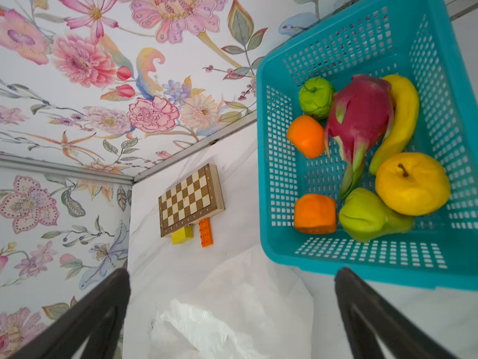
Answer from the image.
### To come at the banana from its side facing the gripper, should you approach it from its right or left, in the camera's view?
left

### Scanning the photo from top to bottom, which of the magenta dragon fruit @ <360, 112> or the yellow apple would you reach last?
the yellow apple

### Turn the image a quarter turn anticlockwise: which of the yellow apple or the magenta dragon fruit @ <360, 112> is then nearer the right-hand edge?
the yellow apple

